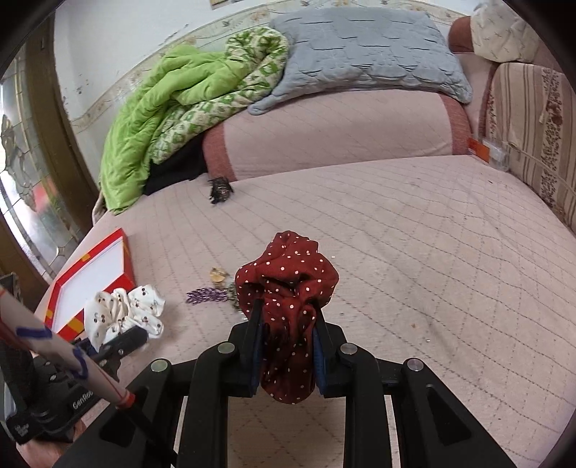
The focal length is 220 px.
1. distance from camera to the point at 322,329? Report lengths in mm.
87 mm
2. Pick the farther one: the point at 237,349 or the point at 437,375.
the point at 437,375
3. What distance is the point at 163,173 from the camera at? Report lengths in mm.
625 mm
